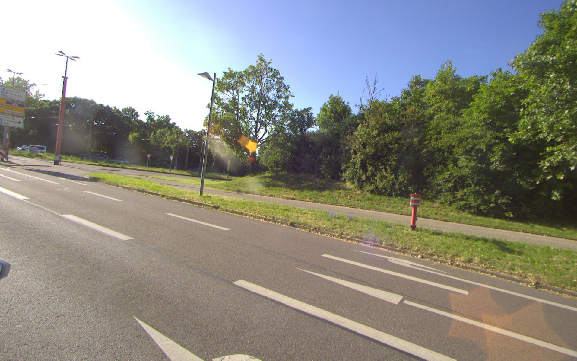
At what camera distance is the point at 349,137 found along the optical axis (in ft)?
74.2

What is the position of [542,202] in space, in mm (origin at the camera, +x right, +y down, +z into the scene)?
(12343, 1042, 14377)

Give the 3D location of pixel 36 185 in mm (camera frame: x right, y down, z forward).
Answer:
(-11253, 231, 13309)

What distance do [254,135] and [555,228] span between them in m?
24.2

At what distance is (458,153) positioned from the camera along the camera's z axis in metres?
16.6

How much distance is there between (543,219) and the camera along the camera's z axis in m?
14.3

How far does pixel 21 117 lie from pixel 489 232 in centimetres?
3636

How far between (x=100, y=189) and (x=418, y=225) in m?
15.5

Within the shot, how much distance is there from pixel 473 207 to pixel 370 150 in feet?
24.0

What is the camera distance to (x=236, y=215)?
40.0 ft

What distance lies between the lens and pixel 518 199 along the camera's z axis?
14759mm

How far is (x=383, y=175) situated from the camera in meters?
19.3

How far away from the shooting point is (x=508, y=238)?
10718 mm

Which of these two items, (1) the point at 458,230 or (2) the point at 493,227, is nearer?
(1) the point at 458,230

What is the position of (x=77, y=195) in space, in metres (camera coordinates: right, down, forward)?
(-8.54, 0.58, 12.09)

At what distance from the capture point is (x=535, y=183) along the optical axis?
14.2 metres

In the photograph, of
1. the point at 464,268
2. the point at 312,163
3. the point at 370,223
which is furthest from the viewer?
the point at 312,163

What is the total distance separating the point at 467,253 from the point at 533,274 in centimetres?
143

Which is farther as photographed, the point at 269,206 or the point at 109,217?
the point at 269,206

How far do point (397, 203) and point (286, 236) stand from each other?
1062 cm

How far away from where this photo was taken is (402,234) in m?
9.77

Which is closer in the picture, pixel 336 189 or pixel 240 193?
pixel 336 189

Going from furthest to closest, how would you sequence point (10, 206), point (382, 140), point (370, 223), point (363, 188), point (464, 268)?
point (382, 140) → point (363, 188) → point (370, 223) → point (10, 206) → point (464, 268)
